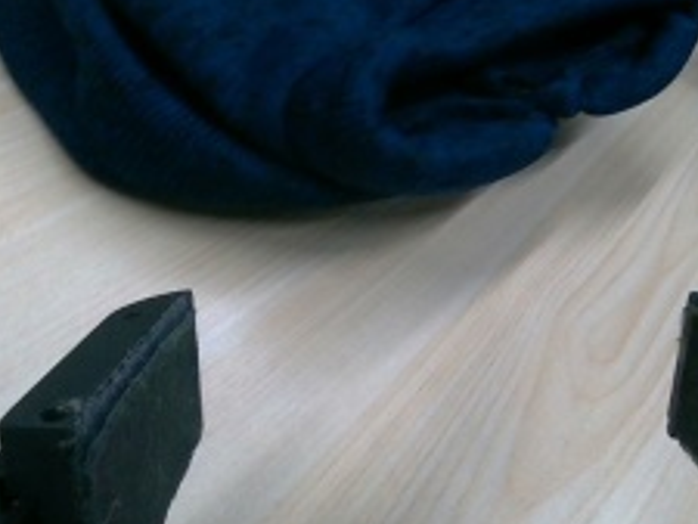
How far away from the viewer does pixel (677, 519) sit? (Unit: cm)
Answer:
14.9 cm
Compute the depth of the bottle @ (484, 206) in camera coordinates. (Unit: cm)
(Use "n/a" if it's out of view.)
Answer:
n/a
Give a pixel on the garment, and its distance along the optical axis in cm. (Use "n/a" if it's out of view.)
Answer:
(339, 44), 16.1 cm
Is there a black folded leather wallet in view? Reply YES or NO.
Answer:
NO
